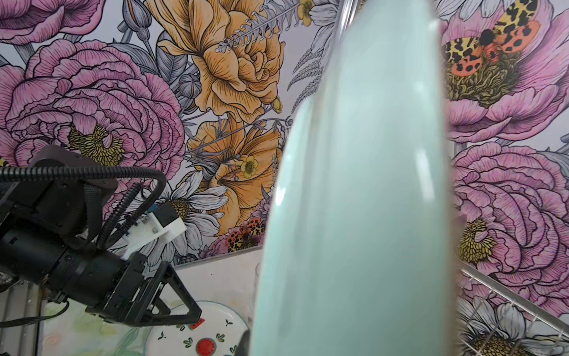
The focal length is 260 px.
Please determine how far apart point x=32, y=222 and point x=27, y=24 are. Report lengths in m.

Roughly 0.371 m.

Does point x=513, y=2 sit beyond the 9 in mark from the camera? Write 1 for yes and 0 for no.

1

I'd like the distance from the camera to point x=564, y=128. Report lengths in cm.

Roughly 46.3 cm.

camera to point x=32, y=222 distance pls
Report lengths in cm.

Roughly 24.7 cm.

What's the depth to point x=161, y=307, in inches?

Roughly 11.2 in.

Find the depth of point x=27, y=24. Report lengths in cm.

Roughly 43.0 cm.

